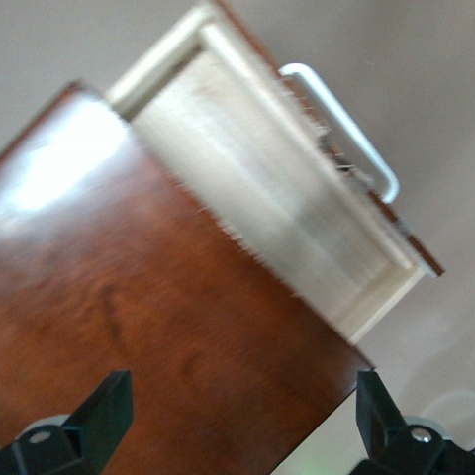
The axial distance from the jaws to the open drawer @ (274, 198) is 24.0 cm.
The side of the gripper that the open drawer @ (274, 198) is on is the right.
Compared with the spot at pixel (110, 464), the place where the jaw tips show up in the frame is higher.
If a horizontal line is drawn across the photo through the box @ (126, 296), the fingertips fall below it.
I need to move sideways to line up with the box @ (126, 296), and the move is 10.0 cm to the left.
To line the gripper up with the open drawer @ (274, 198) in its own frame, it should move 1.7 cm to the right and 8.6 cm up.
